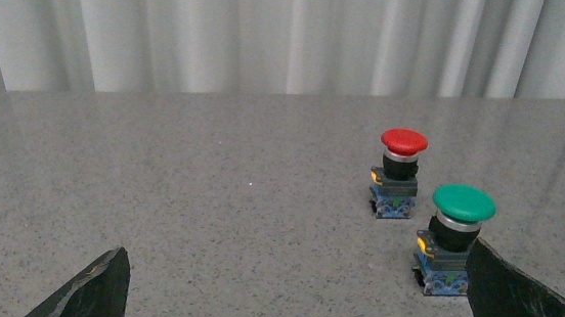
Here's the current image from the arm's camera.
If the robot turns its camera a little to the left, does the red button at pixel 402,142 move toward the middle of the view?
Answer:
no
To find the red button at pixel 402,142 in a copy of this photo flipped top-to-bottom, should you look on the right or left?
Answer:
right
